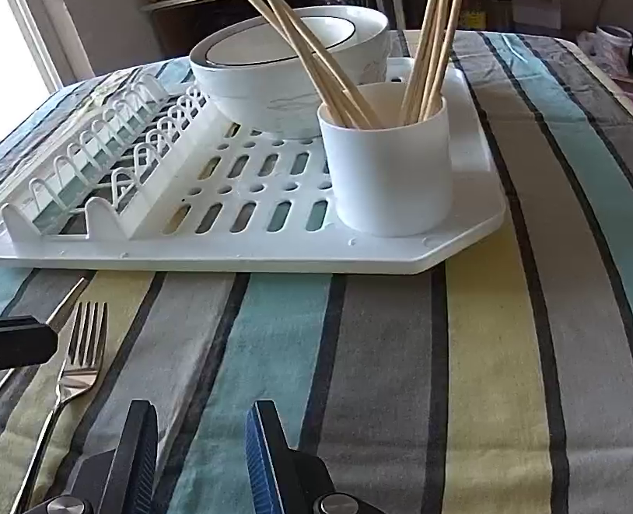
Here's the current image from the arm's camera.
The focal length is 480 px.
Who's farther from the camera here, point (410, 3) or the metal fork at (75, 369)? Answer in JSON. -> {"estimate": "point (410, 3)"}
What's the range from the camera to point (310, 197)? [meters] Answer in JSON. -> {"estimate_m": 0.29}
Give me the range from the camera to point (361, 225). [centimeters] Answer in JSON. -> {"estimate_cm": 25}
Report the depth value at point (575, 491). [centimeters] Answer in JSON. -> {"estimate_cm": 15}
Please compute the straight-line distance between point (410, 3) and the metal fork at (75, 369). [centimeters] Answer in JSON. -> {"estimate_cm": 128}
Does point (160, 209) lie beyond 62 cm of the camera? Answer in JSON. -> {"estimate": false}
